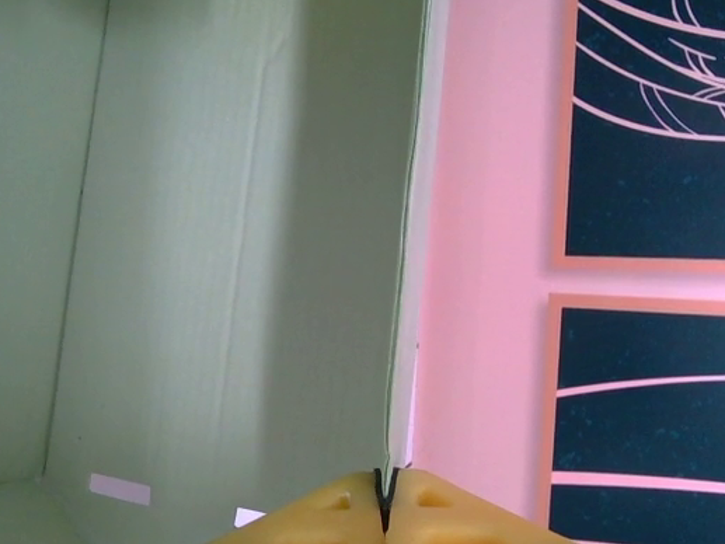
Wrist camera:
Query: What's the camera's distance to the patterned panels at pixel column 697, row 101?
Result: ~43.1 centimeters
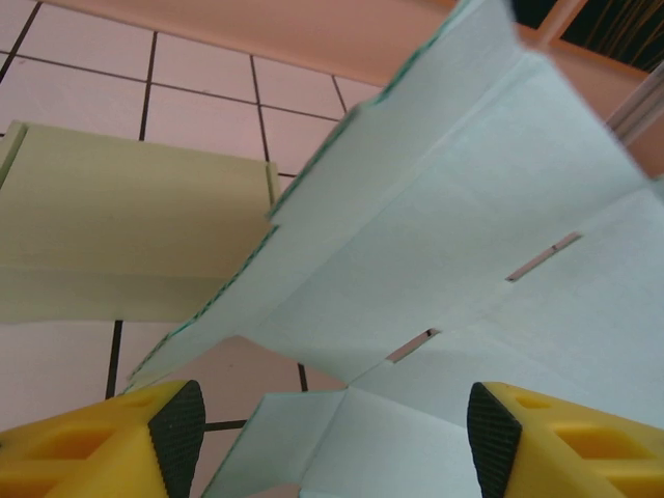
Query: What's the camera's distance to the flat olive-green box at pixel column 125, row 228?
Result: ~21.2 centimeters
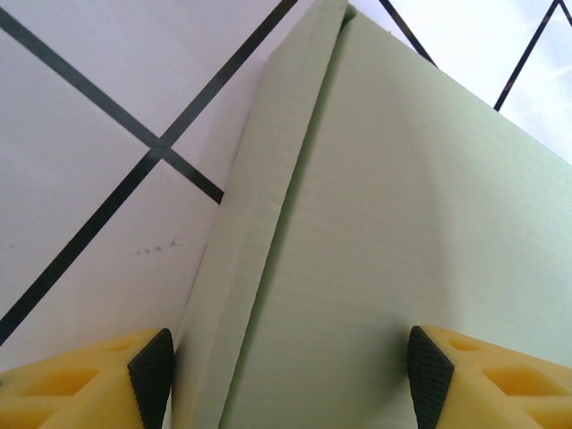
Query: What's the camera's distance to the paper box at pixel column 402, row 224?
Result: ~9.6 centimeters
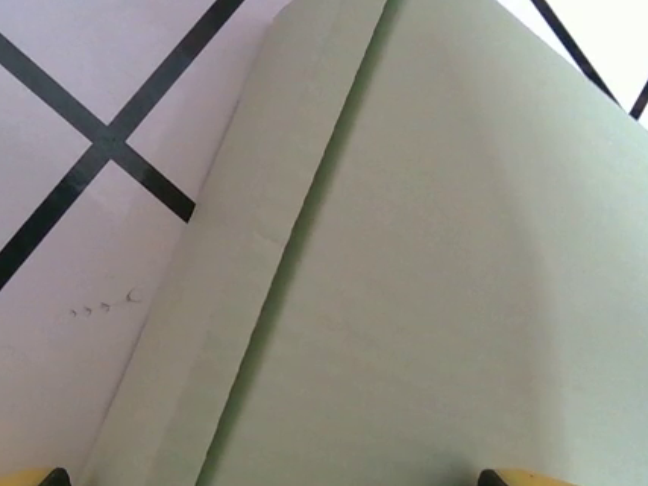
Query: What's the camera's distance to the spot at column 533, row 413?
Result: ~10.3 centimeters
